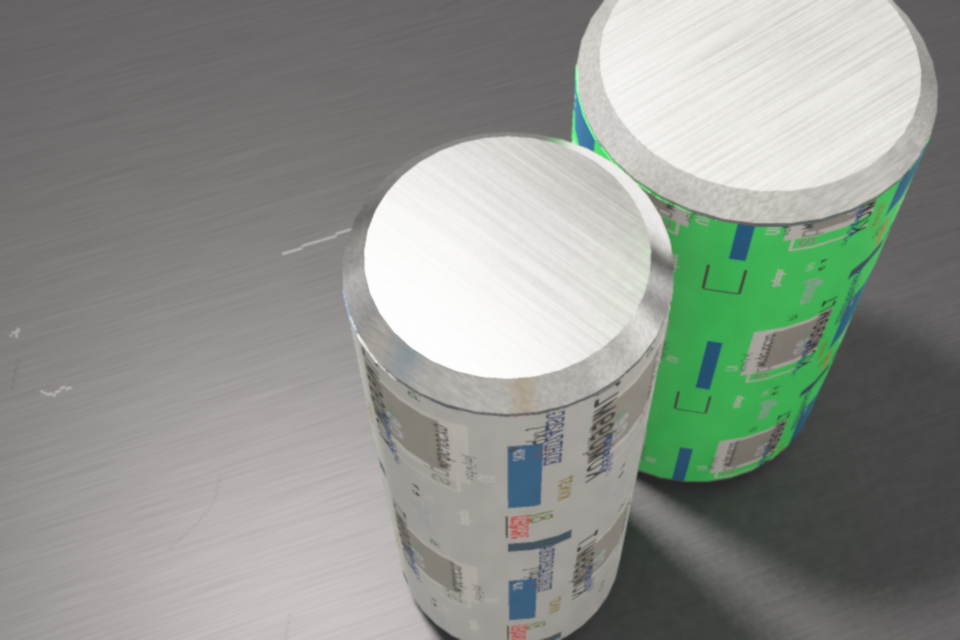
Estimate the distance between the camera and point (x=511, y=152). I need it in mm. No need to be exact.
222
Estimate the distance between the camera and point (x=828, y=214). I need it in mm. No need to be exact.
234
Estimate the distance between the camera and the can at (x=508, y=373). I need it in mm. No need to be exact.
202
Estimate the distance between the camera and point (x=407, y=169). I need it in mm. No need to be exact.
222
